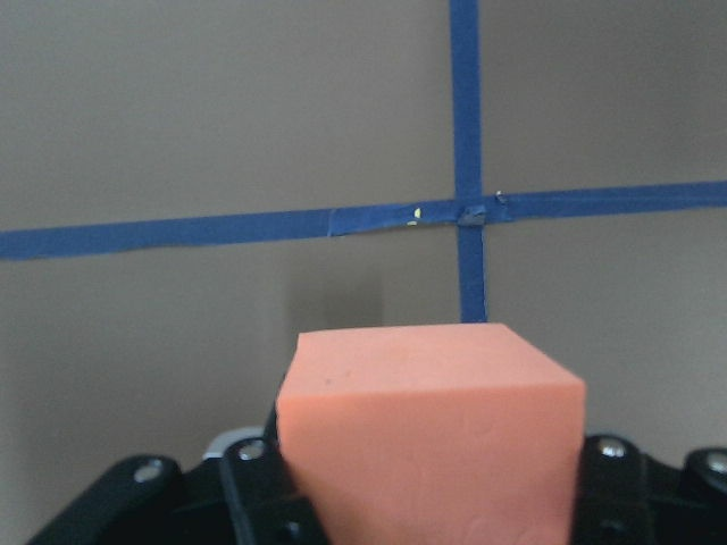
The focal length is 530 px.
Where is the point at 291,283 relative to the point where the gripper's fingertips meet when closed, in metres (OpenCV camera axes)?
(-0.040, -0.034, 0.027)

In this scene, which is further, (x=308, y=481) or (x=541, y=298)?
(x=541, y=298)

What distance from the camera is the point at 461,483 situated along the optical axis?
10.5cm

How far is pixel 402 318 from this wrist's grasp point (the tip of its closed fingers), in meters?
0.038

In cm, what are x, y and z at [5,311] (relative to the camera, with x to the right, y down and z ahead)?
(-12.4, 1.4, 17.8)

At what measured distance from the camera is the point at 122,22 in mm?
173

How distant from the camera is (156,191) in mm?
179

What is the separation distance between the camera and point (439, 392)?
103mm

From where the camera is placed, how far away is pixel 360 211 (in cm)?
18.6

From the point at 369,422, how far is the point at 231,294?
0.098m

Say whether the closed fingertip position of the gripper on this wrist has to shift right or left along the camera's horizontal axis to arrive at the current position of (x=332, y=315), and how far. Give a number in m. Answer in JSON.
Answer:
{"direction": "left", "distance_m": 0.026}

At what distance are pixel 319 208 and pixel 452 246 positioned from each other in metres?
0.049

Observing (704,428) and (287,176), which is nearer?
(287,176)

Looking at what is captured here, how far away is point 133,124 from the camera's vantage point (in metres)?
0.176

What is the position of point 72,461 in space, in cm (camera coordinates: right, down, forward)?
(-10.5, 6.7, 18.5)

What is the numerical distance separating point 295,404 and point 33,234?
0.424 feet

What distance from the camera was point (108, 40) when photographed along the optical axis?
17.3 cm

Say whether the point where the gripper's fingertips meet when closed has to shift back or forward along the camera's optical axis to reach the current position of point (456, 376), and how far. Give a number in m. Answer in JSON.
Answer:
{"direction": "back", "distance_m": 0.049}

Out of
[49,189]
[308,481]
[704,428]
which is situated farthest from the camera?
[704,428]

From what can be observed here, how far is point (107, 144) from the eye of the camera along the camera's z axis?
17.6 centimetres

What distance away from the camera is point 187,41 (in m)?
0.175

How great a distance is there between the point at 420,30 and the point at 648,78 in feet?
0.278

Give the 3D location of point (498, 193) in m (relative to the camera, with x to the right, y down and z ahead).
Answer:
(0.045, -0.028, 0.190)

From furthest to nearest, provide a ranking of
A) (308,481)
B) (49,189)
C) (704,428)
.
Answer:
(704,428)
(49,189)
(308,481)

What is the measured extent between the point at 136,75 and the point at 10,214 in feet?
0.204

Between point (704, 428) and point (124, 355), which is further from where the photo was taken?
point (704, 428)

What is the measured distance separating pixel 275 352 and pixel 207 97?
90mm
